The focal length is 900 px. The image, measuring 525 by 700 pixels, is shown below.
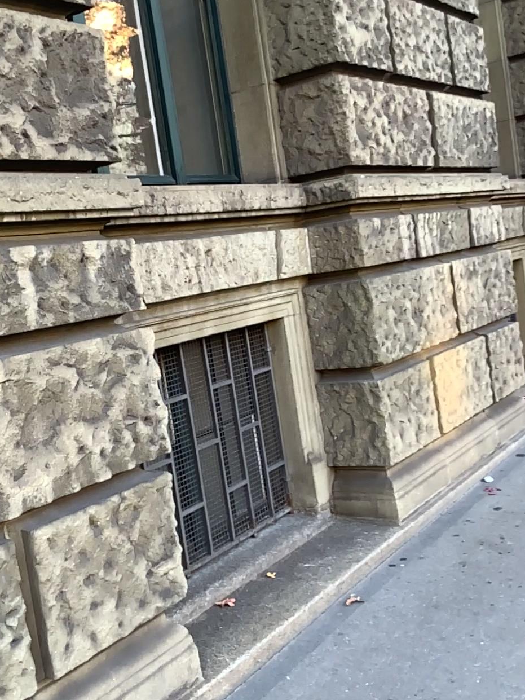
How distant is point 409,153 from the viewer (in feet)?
16.2

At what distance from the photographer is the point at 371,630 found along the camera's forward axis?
356cm

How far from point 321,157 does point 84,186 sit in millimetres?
1892

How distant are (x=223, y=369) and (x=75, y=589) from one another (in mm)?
1672

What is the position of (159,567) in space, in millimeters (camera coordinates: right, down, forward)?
(-348, 739, 3067)

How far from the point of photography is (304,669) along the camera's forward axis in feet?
10.9

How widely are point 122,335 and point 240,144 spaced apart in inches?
75.9

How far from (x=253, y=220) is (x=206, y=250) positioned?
1.11 ft

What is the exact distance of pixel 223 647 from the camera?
3.39 m

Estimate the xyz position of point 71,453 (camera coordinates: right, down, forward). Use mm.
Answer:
(-581, 314, 2726)

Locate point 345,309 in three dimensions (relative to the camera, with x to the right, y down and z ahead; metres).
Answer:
(0.43, -0.21, 4.63)

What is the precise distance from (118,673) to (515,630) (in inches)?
59.4

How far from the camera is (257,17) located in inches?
177

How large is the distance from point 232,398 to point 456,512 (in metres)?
1.42

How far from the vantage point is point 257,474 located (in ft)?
14.7

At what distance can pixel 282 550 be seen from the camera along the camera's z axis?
13.8 ft

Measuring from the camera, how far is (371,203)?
15.5 ft

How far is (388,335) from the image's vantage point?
4700mm
